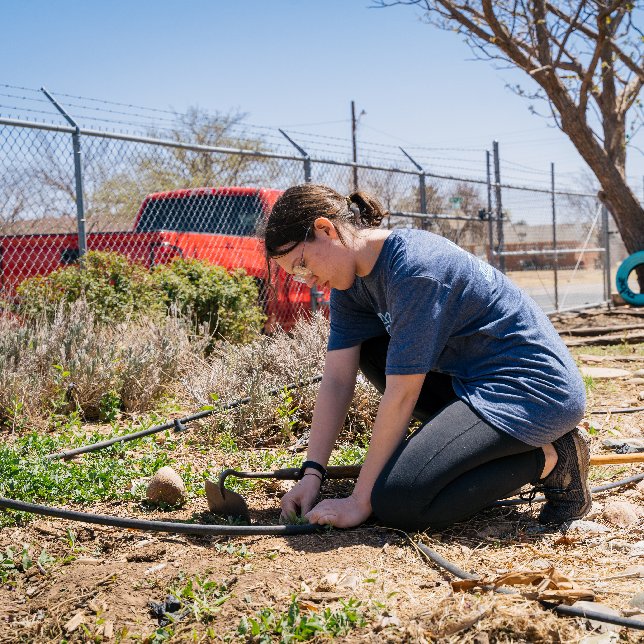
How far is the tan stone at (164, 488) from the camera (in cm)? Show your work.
Opposite edges: (146, 490), (186, 490)
True size ≈ 14.7 cm
Size in pixels = 186 - 146 = 40 px
Focal length ≈ 690 px
Depth = focal length × true size / size in pixels = 690 × 14.7 / 40 = 253.6 cm
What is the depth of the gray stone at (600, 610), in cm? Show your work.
Opposite edges: (571, 605), (620, 626)
True size ≈ 13.2 cm
Size in pixels = √((620 - 571)² + (626 - 605)²) = 53 px
Depth = focal length × true size / size in pixels = 690 × 13.2 / 53 = 171.8 cm
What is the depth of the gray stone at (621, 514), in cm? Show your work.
Opposite edges: (603, 511), (638, 517)
True size ≈ 12.6 cm
Size in pixels = √((638 - 603)² + (517 - 511)²) = 36 px
Depth = focal length × true size / size in pixels = 690 × 12.6 / 36 = 241.5 cm
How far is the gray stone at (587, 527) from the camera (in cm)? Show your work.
Opposite edges: (559, 529), (609, 529)
True size ≈ 17.0 cm
Size in pixels = 609 - 559 = 50 px
Depth = focal length × true size / size in pixels = 690 × 17.0 / 50 = 234.6 cm
